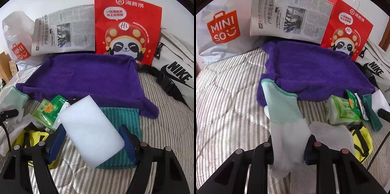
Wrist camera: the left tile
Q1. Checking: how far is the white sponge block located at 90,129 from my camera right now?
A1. approx. 94 millimetres

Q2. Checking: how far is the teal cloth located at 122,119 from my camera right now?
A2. approx. 166 millimetres

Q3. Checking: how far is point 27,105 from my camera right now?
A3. approx. 213 millimetres

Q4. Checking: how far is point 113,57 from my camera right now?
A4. approx. 310 millimetres

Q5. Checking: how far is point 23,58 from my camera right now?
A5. approx. 297 millimetres

